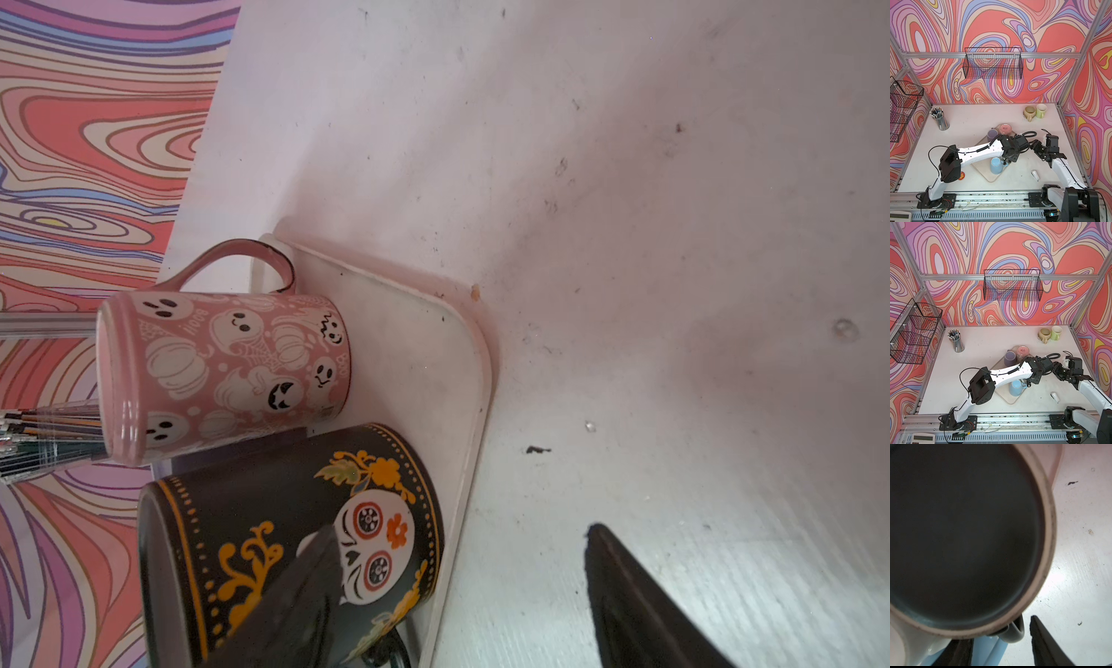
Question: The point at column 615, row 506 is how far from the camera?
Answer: roughly 5.5 inches

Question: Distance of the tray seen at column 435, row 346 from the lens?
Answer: roughly 7.8 inches

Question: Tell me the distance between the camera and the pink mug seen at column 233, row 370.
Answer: roughly 7.9 inches

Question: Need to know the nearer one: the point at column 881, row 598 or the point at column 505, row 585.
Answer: the point at column 881, row 598

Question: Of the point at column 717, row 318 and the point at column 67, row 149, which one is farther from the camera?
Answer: the point at column 67, row 149

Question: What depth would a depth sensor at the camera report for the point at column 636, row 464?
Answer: roughly 5.2 inches

